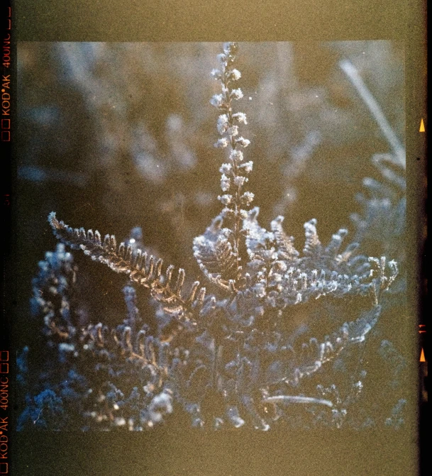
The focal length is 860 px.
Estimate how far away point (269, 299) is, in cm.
84.4
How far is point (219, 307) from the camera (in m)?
0.842
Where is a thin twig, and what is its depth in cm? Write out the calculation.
Position in the image: (374, 111)
Endpoints: (343, 59), (404, 166)
Span in pixels = √((404 − 343)² + (166 − 59)²) = 123 px
True span ≈ 12.0 cm
Depth = focal length × true span ÷ span in pixels = 860 × 12.0 ÷ 123 = 83.9 cm
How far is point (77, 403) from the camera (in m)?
0.841
